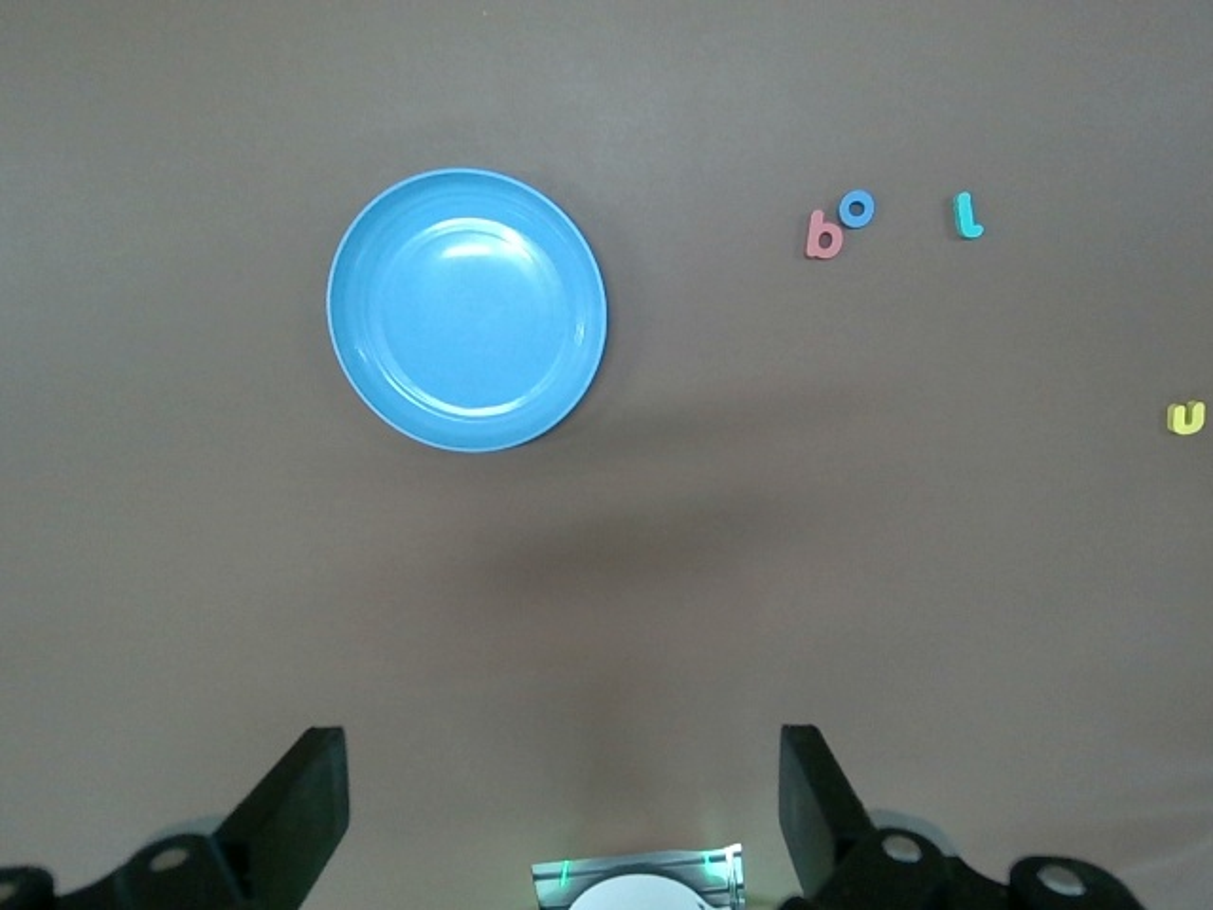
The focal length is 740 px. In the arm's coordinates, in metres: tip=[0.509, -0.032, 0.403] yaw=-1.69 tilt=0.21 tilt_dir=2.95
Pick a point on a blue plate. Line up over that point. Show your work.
Blue plate: at (465, 285)
Where the gripper would land: (606, 383)
Error right in the picture ≈ -0.101 m
Error up in the picture ≈ 0.075 m
Picture right, in the arm's axes = (cos(yaw), sin(yaw)) = (cos(-1.69), sin(-1.69)) = (-0.119, -0.993)
Picture up, in the arm's axes = (-sin(yaw), cos(yaw)) = (0.993, -0.119)
Move = error right × picture right + error up × picture up = -0.101 × (-0.119, -0.993) + 0.075 × (0.993, -0.119) = (0.086, 0.091) m
New position = tip + move = (0.509, -0.032) + (0.086, 0.091) = (0.595, 0.059) m
Length of the move = √(0.086² + 0.091²) = 0.125 m
Lined up before moving (within 0.02 m)? 0.125 ≥ 0.02, so no
